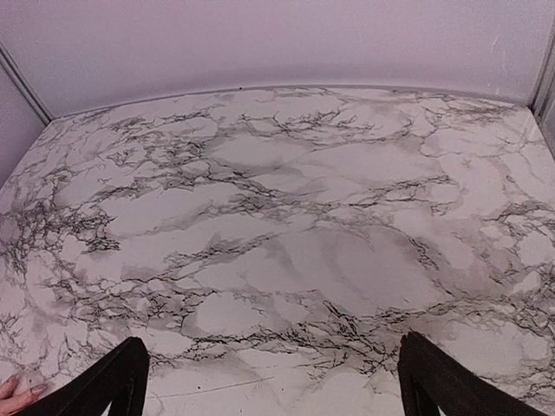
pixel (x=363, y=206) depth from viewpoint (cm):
30
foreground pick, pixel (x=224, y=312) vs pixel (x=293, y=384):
pixel (x=293, y=384)
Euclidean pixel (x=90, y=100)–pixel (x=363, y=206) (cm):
70
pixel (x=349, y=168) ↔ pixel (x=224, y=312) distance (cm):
21
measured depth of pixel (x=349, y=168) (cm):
34
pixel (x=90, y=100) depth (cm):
63
